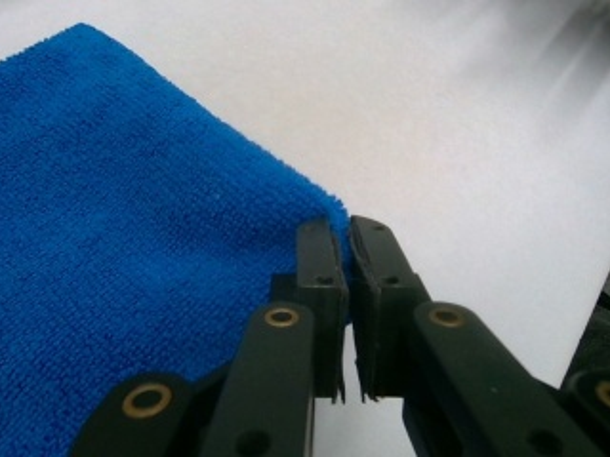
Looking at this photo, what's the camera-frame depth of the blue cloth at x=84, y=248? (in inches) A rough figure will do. ~5 inches
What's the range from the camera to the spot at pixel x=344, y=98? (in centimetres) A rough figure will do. ~20 centimetres
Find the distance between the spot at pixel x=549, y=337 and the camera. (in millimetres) ~164 millimetres
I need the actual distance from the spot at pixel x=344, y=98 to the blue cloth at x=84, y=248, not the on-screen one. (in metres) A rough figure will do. ~0.14 metres
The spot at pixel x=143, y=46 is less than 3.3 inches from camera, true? no
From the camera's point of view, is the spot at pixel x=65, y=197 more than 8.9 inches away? no
